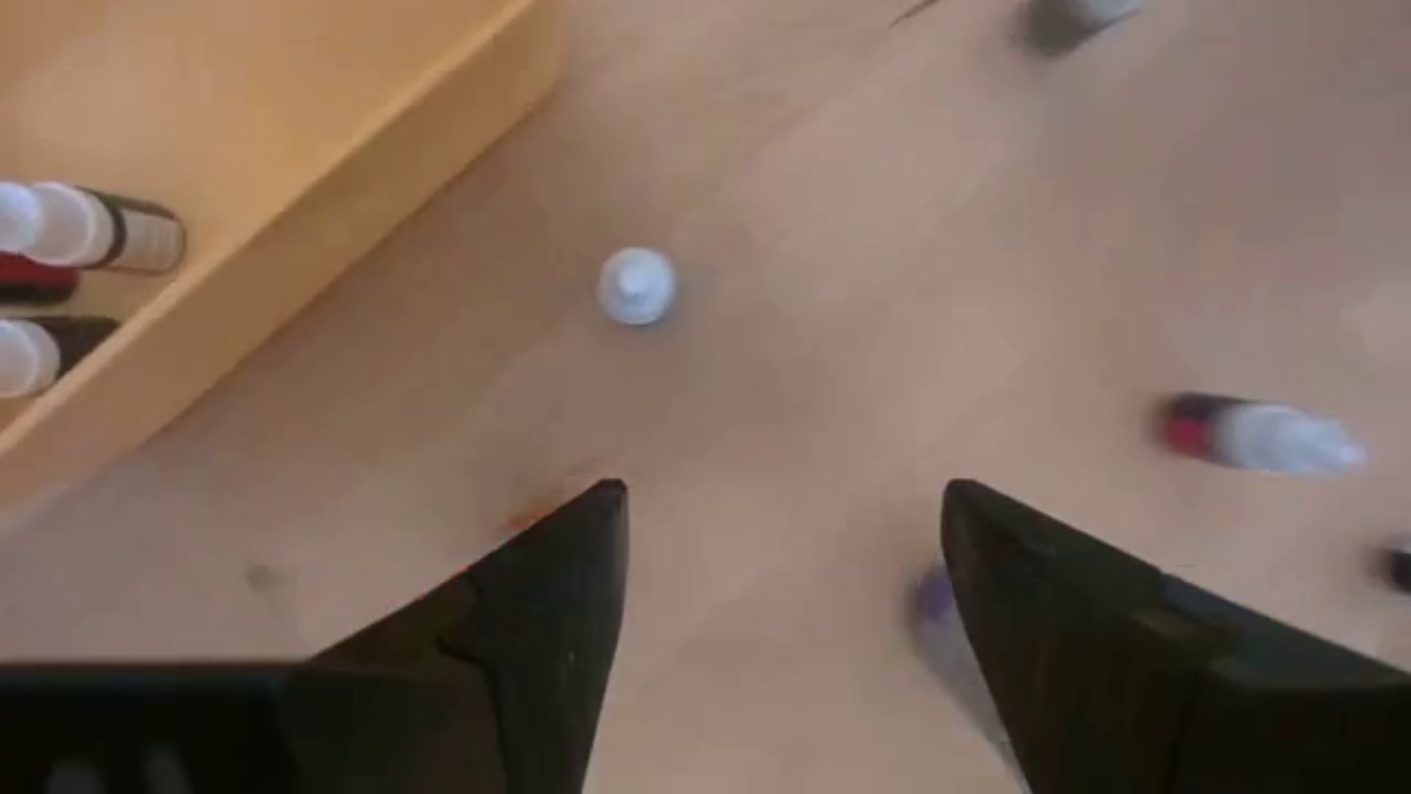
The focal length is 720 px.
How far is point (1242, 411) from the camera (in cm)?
18.8
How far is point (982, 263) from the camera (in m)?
0.20
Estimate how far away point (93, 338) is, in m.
0.17
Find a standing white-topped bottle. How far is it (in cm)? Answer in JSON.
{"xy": [640, 285], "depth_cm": 15.7}
